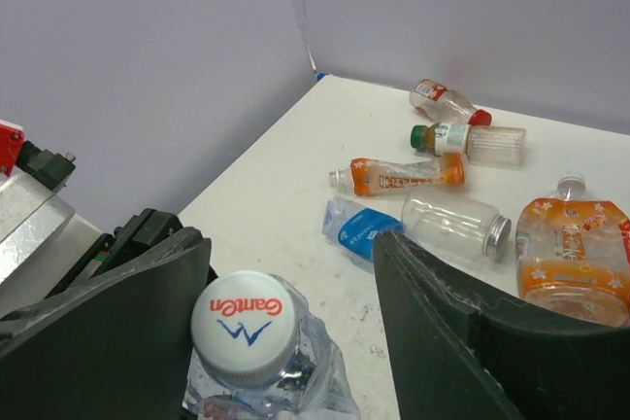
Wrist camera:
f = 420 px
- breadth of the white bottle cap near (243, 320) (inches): 1.2
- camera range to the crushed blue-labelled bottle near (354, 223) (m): 0.606
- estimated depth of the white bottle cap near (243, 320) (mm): 121
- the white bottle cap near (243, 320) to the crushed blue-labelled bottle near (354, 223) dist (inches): 19.5
